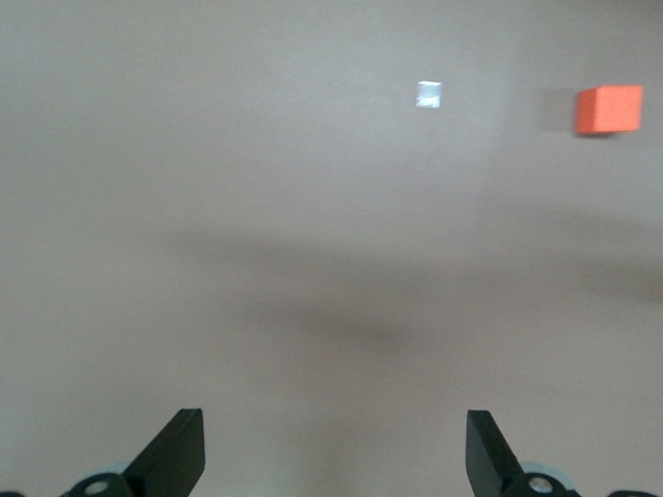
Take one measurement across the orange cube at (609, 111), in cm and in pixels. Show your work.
True size: about 5.1 cm
Opposite edges: (609, 85), (609, 132)
Size in the image = 132 - 85 = 47 px
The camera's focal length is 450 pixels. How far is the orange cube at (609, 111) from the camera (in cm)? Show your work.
Depth = focal length * true size / size in the image = 450 * 5.1 / 47 = 48.8 cm
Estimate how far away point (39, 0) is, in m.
0.513
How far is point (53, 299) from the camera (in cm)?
58.5
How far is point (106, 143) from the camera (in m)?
0.546
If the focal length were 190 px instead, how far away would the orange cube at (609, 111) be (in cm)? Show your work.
Depth = focal length * true size / size in the image = 190 * 5.1 / 47 = 20.6 cm
